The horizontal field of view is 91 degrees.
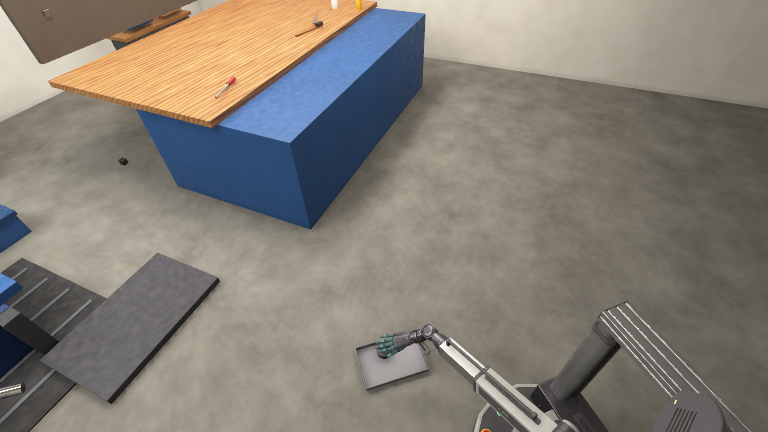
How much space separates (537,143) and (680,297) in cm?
173.4

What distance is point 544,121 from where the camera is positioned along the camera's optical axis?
3831 millimetres

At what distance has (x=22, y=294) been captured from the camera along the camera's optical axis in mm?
2515

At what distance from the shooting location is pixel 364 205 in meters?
3.042

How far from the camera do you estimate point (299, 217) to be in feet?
9.255

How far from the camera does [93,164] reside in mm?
3537

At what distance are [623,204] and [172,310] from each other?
10.826ft

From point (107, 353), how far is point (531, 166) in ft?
10.893

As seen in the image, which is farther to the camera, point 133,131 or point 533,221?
point 133,131

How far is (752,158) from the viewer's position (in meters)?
3.320

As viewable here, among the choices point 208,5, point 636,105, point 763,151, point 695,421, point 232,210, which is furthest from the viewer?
point 208,5

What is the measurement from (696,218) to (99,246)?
4.437 m

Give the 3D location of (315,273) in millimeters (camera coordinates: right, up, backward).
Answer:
(-465, -390, -2584)

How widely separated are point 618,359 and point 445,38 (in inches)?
158.31

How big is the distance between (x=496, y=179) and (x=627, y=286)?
1248 millimetres

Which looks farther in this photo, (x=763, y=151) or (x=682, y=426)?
(x=763, y=151)

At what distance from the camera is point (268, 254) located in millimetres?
2713

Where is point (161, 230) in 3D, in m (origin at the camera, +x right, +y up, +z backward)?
(-1.701, -0.111, -2.911)

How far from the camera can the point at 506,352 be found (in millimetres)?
2157

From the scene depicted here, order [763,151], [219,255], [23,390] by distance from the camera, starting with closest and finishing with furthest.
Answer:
[23,390], [219,255], [763,151]

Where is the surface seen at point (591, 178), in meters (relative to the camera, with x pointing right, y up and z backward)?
(1.740, 0.315, -3.194)

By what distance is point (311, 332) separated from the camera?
89.69 inches
